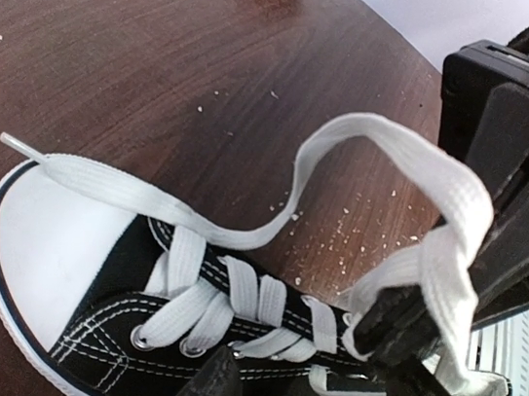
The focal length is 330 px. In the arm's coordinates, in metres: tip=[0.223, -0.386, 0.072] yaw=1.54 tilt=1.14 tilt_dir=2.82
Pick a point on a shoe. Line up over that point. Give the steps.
Shoe: pixel (120, 290)
Where the gripper would land: (314, 363)
Error right in the image ≈ -0.061 m
Error up in the image ≈ 0.015 m
Image right, in the arm's axes = (cos(yaw), sin(yaw)) = (cos(1.54), sin(1.54)) = (0.031, 1.000)
Image up, in the arm's axes = (-sin(yaw), cos(yaw)) = (-1.000, 0.031)
Move = error right * image right + error up * image up = -0.061 * (0.031, 1.000) + 0.015 * (-1.000, 0.031) = (-0.017, -0.061) m
Target = tip + move = (0.223, -0.386) + (-0.017, -0.061) = (0.206, -0.447) m
Length of the move = sqrt((-0.017)^2 + (-0.061)^2) = 0.063 m
Lined up to begin with (within 0.02 m)? 0.063 >= 0.02, so no
